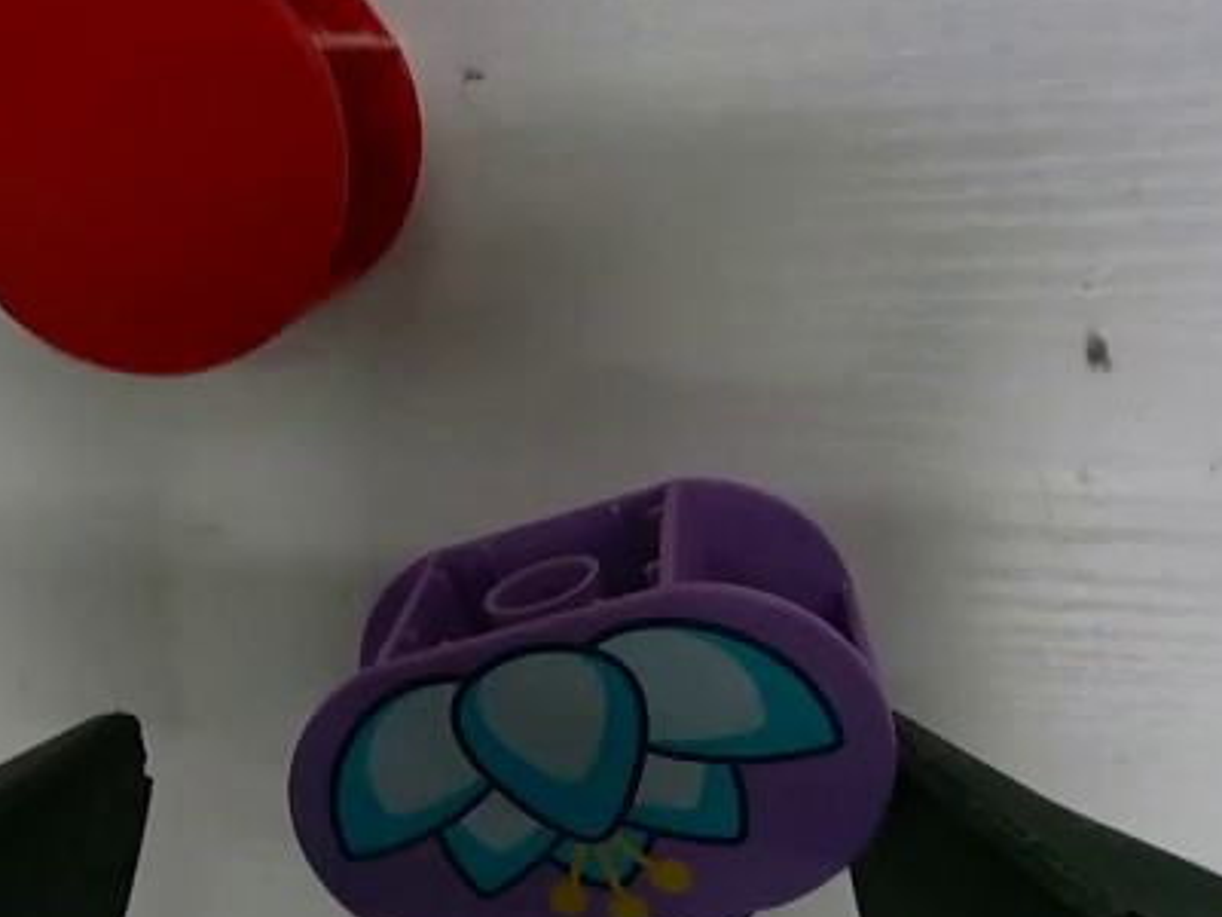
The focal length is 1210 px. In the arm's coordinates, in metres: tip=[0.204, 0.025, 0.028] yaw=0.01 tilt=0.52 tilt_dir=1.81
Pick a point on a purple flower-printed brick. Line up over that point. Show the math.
Purple flower-printed brick: pixel (585, 784)
Spot straight below the gripper: (489, 733)
Offset right in the image ≈ 0.014 m
Offset up in the image ≈ 0.008 m, after correcting for the viewing angle (in raw pixels, the point is below the landing spot)
Image right, in the arm's axes = (cos(yaw), sin(yaw)) = (cos(0.01), sin(0.01)) = (1.000, 0.010)
Image up, in the arm's axes = (-sin(yaw), cos(yaw)) = (-0.010, 1.000)
Move = offset right × image right + offset up × image up = 0.014 × (1.000, 0.010) + 0.008 × (-0.010, 1.000) = (0.014, 0.008) m
Goal = tip + move = (0.204, 0.025) + (0.014, 0.008) = (0.218, 0.033) m
Length of the move = √(0.014² + 0.008²) = 0.016 m
Lined up to begin with (within 0.02 m)? 0.016 < 0.02, so yes
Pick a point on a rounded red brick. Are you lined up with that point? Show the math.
Rounded red brick: pixel (71, 96)
Spot straight below the gripper: (489, 733)
Offset right in the image ≈ -0.028 m
Offset up in the image ≈ 0.074 m
Image right, in the arm's axes = (cos(yaw), sin(yaw)) = (cos(0.01), sin(0.01)) = (1.000, 0.010)
Image up, in the arm's axes = (-sin(yaw), cos(yaw)) = (-0.010, 1.000)
Move = offset right × image right + offset up × image up = -0.028 × (1.000, 0.010) + 0.074 × (-0.010, 1.000) = (-0.029, 0.074) m
Goal = tip + move = (0.204, 0.025) + (-0.029, 0.074) = (0.175, 0.099) m
Length of the move = √((-0.029)² + 0.074²) = 0.079 m
Lined up (within 0.02 m)? 0.079 ≥ 0.02, so no
